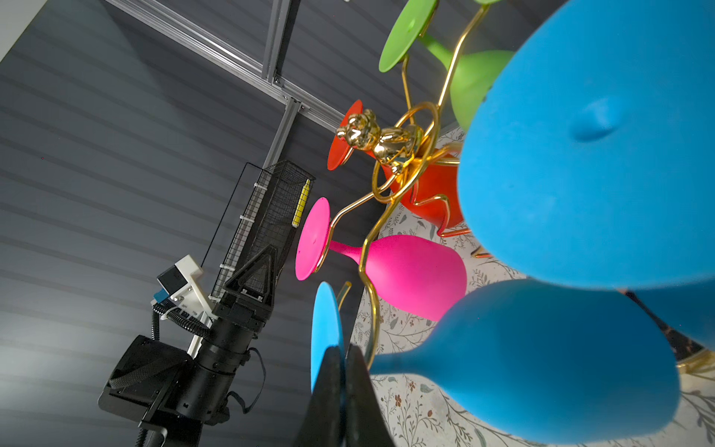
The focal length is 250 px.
Tell me how far into the scene the spot at [173, 392] sits, measured from the camera. Round it. Write numbers in words.
Thirty centimetres.
Determine the distance from the spot at [173, 392] to the spot at [128, 393]. Round it. Write numbers in words.
Four centimetres.
Please identify which of the spot at [321, 298] and the spot at [184, 210] is nearest the camera.
The spot at [321, 298].
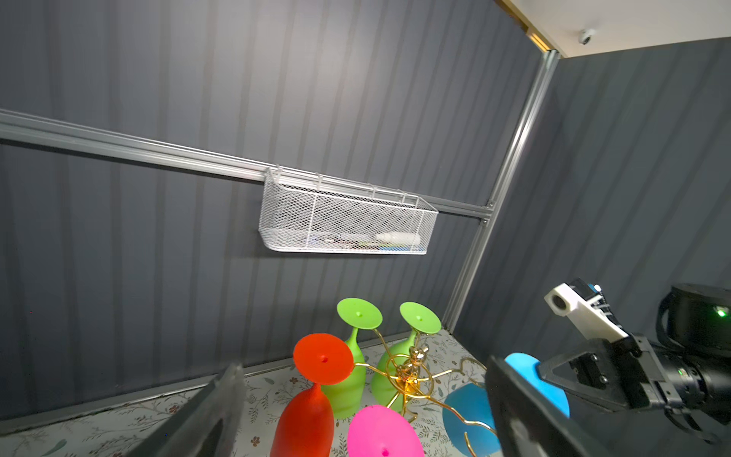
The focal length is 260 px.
Tell me how far into the scene the spot at [162, 356] sits, measured from the camera. Round it. Write numbers in words.
Fifty-four centimetres.
Determine the distance from the spot at [468, 283] to the spot at [386, 93]. Round it. Write numbers in words.
Seventy-three centimetres.
Please identify which of the spot at [609, 188] and the spot at [232, 60] is nearest the camera.
The spot at [232, 60].
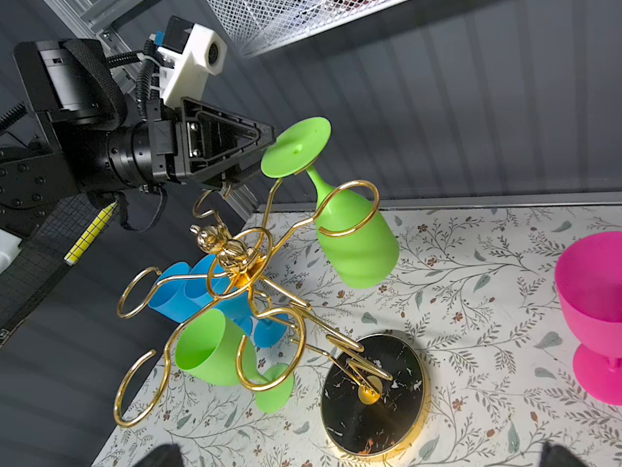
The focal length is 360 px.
Tell me how far into the scene the spot at [20, 194] sits, measured from the camera. Round it. Write numbers in words.
Thirty-three centimetres.
Determine the distance from the spot at [375, 147] to the spot at [149, 167]. Round it. Write numbers in words.
Forty-two centimetres.
Please identify which of the spot at [434, 166] and the spot at [228, 137] is nearest the camera.
The spot at [228, 137].
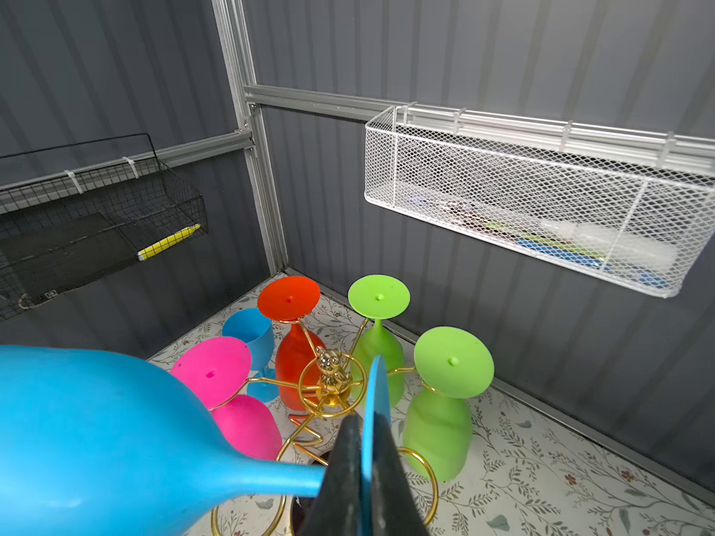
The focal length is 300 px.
Tell me how far into the scene the spot at [310, 47] sits, measured from the camera. Round it. Write numbers in words.
Fifty-seven centimetres.
Determine the distance from the spot at [191, 98] to the spot at [475, 251]. Round it. Write numbers in words.
Sixty-six centimetres.
Please identify which of the spot at [191, 98] and the spot at [331, 504] is nearest the camera.
The spot at [331, 504].
